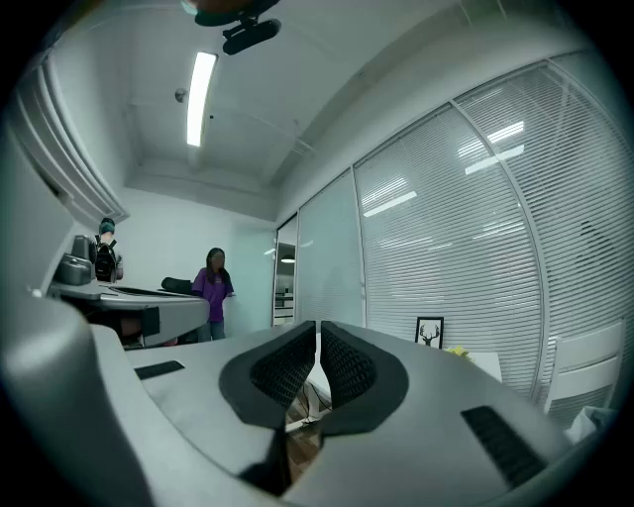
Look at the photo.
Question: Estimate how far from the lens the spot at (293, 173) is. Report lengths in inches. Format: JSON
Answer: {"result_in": 106.9}

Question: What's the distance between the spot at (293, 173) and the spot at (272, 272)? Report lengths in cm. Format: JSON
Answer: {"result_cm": 198.4}

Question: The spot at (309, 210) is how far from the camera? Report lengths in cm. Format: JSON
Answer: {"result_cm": 200.9}

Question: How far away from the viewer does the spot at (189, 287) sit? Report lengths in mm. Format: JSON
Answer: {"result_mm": 1391}

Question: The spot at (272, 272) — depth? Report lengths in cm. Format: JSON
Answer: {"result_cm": 284.8}

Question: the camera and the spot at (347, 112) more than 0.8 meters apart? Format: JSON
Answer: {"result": true}

